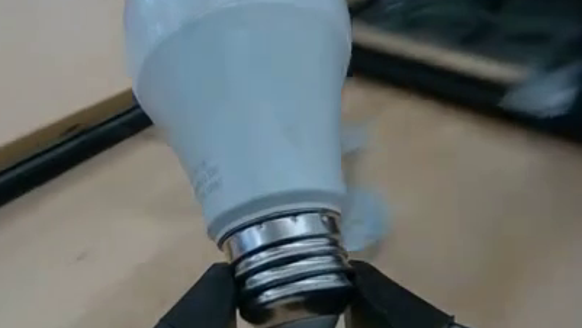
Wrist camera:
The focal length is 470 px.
Tell me whether the spot at 182,189 is closer to the camera than the spot at 80,129. Answer in JSON.
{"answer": true}
Give me the depth of the spot at 80,232. Give it in centimeters. No need to be exact. Answer in JSON.
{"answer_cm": 33}
Give me the range from the camera to the spot at 196,16. Give it in centimeters. No need to be exact. Answer in JSON.
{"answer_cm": 10}
how far past the spot at 129,261 is the spot at 423,80, depth-wise
Give it in centimeters. No need to be exact. Answer in JSON.
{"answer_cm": 28}
camera to the spot at 439,142 distance pls
Give it in centimeters. No need to be exact. Answer in JSON.
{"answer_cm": 50}
Find the real distance, not the image one, between the spot at 439,142 and the spot at 196,16. Give it in centimeters. No need to be exact. Answer in JSON.
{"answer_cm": 44}
